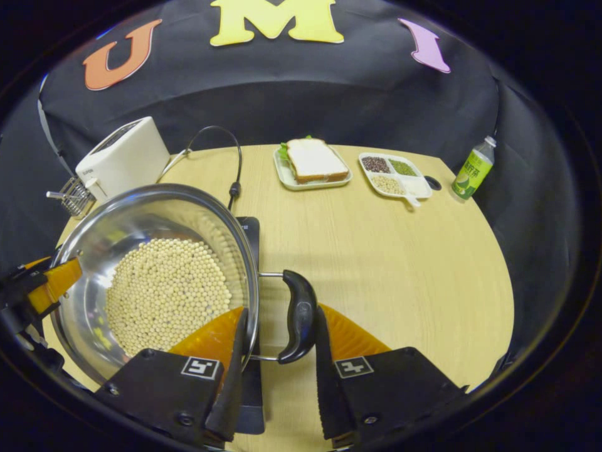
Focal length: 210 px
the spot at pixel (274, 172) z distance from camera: 42 centimetres
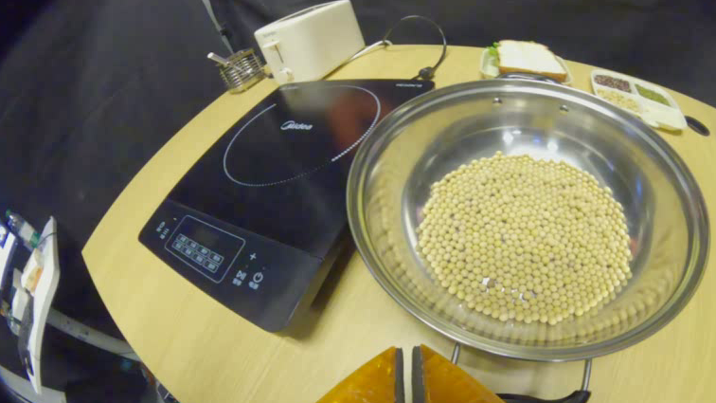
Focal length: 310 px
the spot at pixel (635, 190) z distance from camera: 20 centimetres
